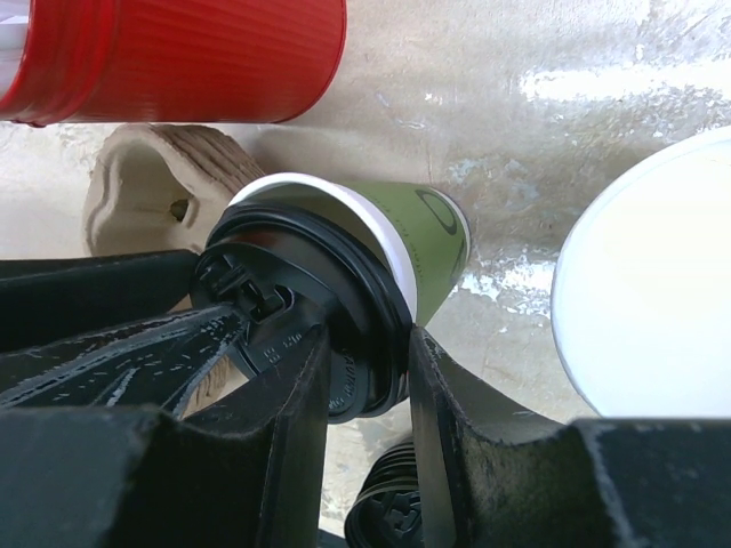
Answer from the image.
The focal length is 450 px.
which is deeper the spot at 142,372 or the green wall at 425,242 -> The green wall at 425,242
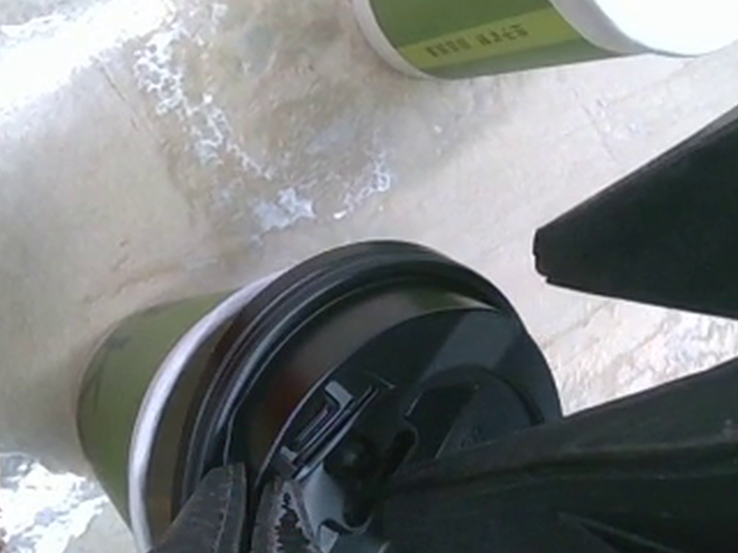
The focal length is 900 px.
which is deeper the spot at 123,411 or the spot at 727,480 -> The spot at 123,411
